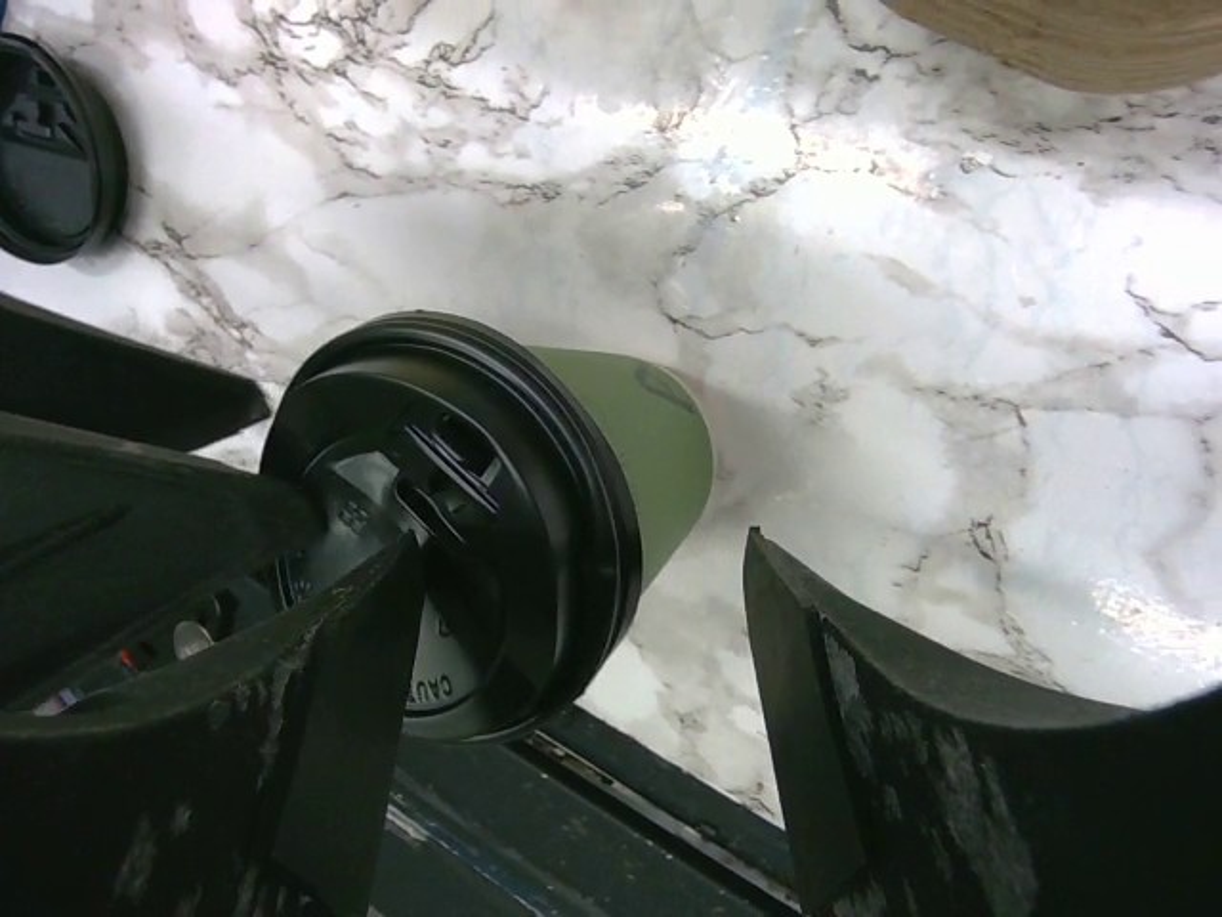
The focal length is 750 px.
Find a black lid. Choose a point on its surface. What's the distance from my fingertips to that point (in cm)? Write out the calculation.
Where the fingertips would meet: at (585, 561), depth ≈ 14.9 cm
Black lid: at (62, 142), depth ≈ 32.5 cm
Ahead = object depth - fingertip depth = 32.5 - 14.9 = 17.6 cm
Right of the fingertips ≈ -23.7 cm
Down from the fingertips ≈ -16.0 cm
Total distance = sqrt(ahead^2 + right^2 + down^2) = sqrt(17.6^2 + (-23.7)^2 + (-16.0)^2) = 33.6 cm
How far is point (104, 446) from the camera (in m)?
0.131
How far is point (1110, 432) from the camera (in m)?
0.194
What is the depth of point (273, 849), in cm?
8.2
